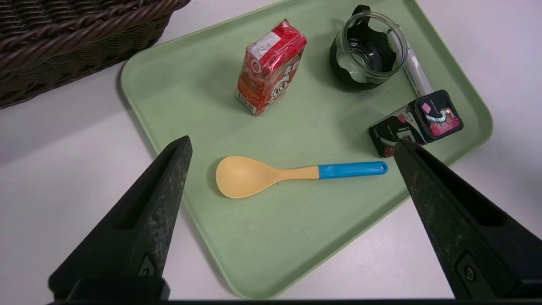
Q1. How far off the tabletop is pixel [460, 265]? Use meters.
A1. 0.202

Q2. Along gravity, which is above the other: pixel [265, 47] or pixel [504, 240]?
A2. pixel [504, 240]

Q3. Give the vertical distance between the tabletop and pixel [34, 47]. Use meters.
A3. 0.095

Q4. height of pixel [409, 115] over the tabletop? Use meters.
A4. 0.073

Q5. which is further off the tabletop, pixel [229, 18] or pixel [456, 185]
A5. pixel [456, 185]

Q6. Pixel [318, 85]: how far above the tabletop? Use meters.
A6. 0.000

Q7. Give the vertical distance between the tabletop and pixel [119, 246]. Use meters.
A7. 0.196

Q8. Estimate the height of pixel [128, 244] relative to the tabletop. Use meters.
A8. 0.195

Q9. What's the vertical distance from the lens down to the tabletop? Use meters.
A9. 0.273

